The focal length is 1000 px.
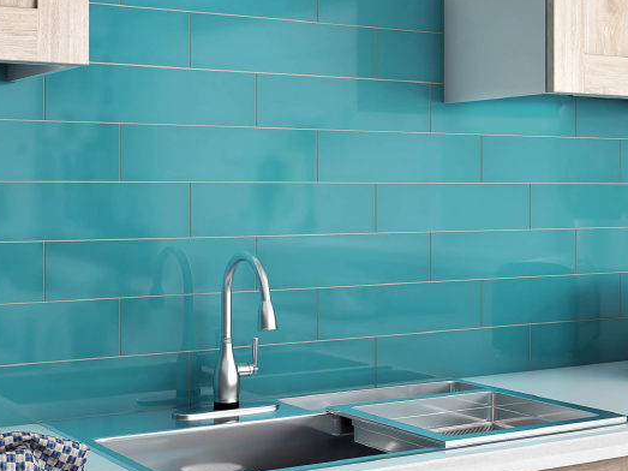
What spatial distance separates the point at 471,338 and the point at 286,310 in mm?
488

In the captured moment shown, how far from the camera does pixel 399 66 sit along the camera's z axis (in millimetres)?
2240

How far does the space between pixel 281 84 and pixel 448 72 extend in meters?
0.41

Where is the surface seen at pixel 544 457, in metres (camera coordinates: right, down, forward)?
(0.39, 0.38, 1.70)

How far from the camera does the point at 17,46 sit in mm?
1502

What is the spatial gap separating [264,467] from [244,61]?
0.81 m

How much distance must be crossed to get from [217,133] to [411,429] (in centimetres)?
71

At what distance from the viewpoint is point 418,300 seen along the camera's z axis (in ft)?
7.54

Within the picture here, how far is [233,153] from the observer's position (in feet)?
6.80

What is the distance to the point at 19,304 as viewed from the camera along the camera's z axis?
6.19ft

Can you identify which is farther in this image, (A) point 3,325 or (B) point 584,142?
(B) point 584,142

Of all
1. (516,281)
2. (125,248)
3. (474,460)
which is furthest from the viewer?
(516,281)

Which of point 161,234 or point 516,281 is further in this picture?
point 516,281

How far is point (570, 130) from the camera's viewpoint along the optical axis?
2.47 metres

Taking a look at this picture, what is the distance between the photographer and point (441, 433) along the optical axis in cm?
196

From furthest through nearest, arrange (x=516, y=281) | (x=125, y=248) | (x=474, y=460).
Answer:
1. (x=516, y=281)
2. (x=125, y=248)
3. (x=474, y=460)

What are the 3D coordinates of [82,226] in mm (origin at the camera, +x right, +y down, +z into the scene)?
(-441, -18, 1933)

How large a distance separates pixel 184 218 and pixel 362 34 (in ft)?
1.88

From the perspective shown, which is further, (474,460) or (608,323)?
(608,323)

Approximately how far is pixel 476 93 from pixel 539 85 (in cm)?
22

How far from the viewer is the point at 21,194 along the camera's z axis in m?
1.87

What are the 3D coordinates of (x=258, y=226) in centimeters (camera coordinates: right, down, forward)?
(-12, -2, 211)

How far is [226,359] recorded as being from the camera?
6.53 ft
